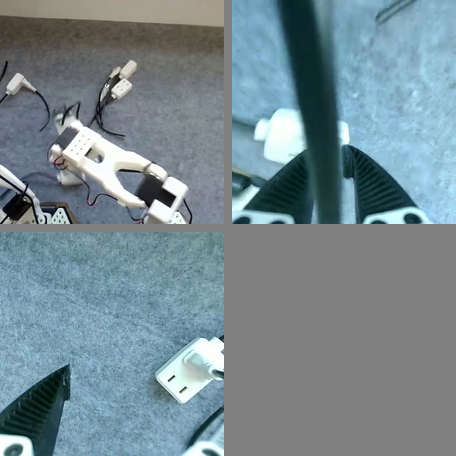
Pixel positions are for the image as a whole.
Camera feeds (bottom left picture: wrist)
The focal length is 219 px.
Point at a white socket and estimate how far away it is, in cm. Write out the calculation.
Pixel: (188, 371)
Edge pixels: (167, 390), (222, 341)
Apparent span = sqrt((222 - 167)^2 + (390 - 341)^2) = 74 px
Physical span ≈ 5.6 cm
Depth = focal length * physical span / apparent span = 219 * 5.6 / 74 = 16.6 cm
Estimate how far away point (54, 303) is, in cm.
21.7
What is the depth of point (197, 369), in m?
0.163
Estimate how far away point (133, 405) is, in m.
0.196
